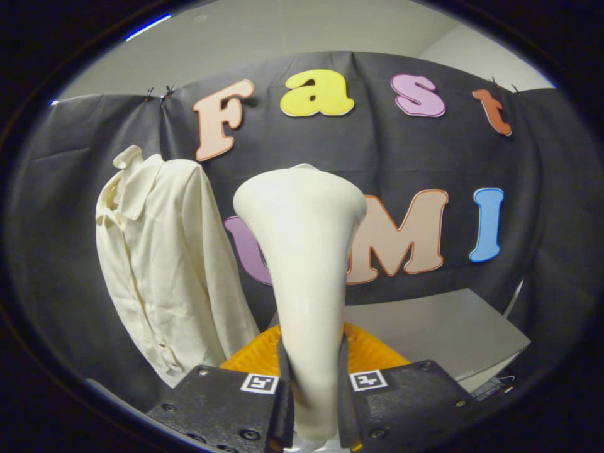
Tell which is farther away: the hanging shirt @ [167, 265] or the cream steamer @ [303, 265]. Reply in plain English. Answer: The hanging shirt is more distant.
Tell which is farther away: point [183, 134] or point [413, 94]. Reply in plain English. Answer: Point [183, 134] is more distant.
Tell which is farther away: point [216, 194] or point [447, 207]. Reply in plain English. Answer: Point [216, 194] is more distant.
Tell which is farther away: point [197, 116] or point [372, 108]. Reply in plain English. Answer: Point [197, 116] is more distant.
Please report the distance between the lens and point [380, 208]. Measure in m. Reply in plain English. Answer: It's about 0.543 m away.
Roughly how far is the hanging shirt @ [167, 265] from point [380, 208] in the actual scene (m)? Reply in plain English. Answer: Best guess: 0.531 m.
